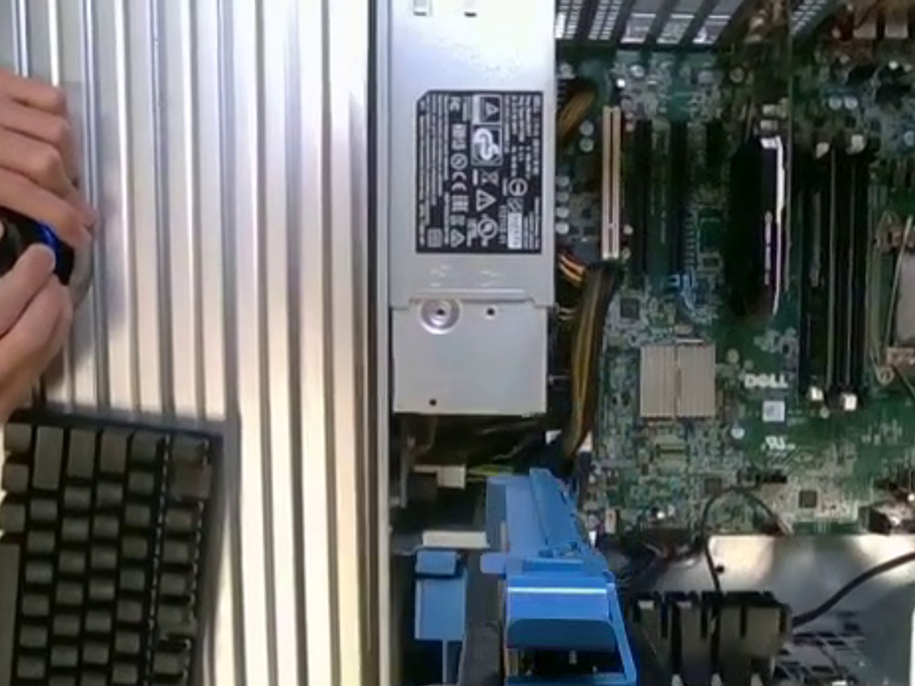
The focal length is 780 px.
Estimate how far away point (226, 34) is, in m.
0.468
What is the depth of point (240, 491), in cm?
48.8
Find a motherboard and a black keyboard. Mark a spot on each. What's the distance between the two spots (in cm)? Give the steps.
Motherboard: pixel (834, 228), depth ≈ 44.8 cm
Black keyboard: pixel (105, 507), depth ≈ 45.5 cm
Difference across the image ≈ 45.6 cm
Depth difference = 45.5 - 44.8 = 0.7 cm
Total distance = sqrt(difference across the image^2 + depth difference^2) = sqrt(45.6^2 + 0.7^2) = 45.6 cm
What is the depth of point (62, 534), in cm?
45.3
